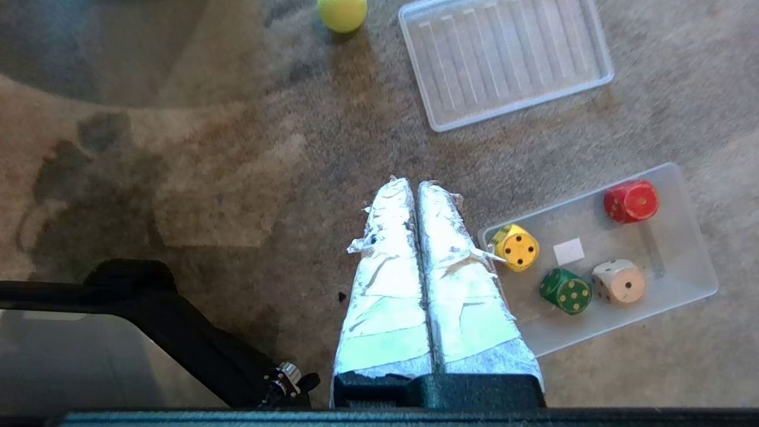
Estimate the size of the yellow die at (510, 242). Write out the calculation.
True size ≈ 6.1 cm
Edges: (498, 230), (532, 263)
Apparent size = √((532 - 498)² + (263 - 230)²) = 47 px
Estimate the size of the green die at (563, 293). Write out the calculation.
True size ≈ 5.0 cm
Edges: (556, 305), (576, 275)
Apparent size = √((576 - 556)² + (305 - 275)²) = 36 px
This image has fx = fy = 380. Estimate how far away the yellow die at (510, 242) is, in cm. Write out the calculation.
Distance from the camera = focal length · true size / apparent size = 380 · 6.1 / 47 = 49.3 cm
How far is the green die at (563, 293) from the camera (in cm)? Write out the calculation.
Distance from the camera = focal length · true size / apparent size = 380 · 5.0 / 36 = 52.8 cm
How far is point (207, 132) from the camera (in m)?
0.560
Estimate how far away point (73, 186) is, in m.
0.564
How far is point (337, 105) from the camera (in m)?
0.556
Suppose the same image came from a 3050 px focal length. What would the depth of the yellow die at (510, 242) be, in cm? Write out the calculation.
Distance from the camera = focal length · true size / apparent size = 3050 · 6.1 / 47 = 395.9 cm
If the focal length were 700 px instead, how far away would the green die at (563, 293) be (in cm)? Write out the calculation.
Distance from the camera = focal length · true size / apparent size = 700 · 5.0 / 36 = 97.2 cm
